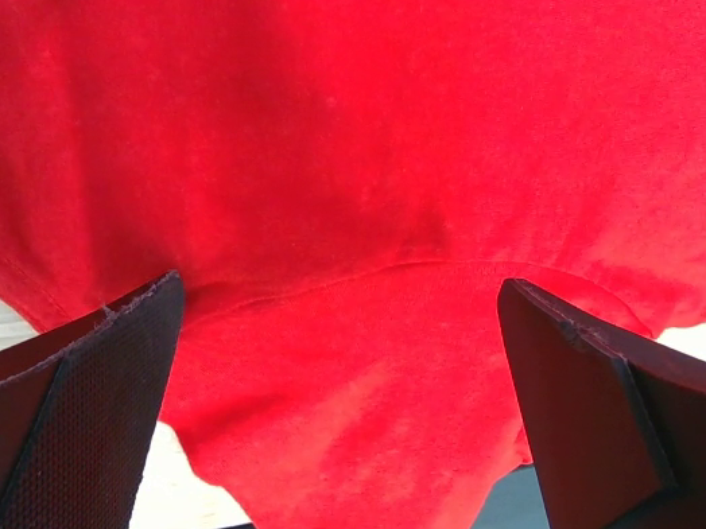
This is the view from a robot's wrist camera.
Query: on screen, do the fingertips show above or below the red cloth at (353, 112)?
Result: The fingertips appear below the red cloth at (353, 112) in the image.
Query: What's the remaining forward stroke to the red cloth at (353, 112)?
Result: The red cloth at (353, 112): 1.3 inches.
